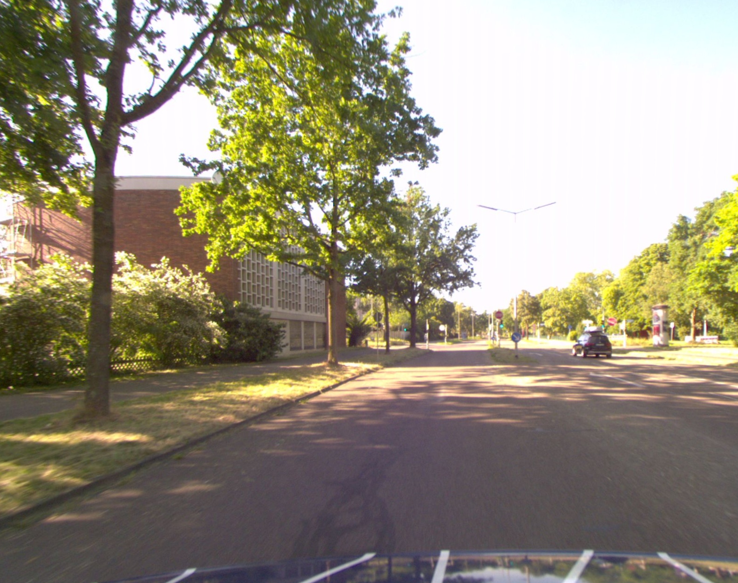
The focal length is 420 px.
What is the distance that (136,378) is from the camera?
1718cm

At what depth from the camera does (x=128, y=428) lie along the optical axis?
809 cm

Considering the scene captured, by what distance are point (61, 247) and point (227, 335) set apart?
11.4 m

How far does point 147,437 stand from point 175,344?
12.6 metres

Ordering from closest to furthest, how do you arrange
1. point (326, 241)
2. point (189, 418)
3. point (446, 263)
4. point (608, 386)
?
point (189, 418)
point (608, 386)
point (326, 241)
point (446, 263)

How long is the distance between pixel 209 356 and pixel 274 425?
1595 cm

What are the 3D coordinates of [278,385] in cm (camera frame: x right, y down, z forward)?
(-277, 306, 1415)

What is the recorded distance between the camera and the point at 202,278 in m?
22.3

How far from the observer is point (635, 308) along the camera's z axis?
233 ft

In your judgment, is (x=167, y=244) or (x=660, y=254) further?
(x=660, y=254)

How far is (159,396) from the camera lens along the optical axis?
12.6m

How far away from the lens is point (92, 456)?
20.7ft

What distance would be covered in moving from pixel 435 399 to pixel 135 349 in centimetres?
1216

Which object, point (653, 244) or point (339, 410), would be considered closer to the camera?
point (339, 410)

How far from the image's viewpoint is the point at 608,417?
7213mm

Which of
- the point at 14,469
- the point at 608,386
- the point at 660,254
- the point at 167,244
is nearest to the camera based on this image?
the point at 14,469

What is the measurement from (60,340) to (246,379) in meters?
5.38

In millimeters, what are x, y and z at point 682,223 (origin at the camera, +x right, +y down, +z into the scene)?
(24159, -5391, 29523)

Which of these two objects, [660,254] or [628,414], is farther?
[660,254]

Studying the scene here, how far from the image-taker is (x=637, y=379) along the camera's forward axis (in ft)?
44.6

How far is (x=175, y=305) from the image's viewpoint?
20.0 meters

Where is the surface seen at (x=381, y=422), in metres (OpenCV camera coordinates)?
(0.30, 2.57, 8.18)

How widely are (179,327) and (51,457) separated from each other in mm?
13999
